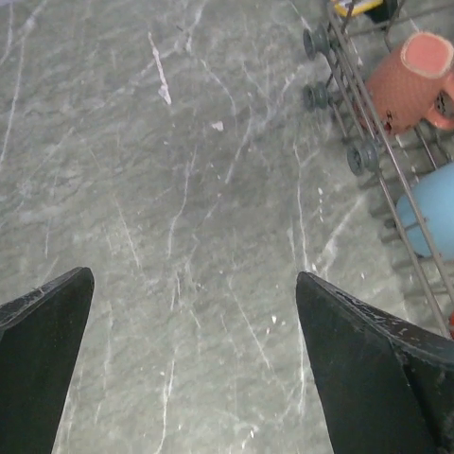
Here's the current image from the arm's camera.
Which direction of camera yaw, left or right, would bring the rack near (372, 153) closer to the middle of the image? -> right
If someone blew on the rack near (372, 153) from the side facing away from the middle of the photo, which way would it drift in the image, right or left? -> left
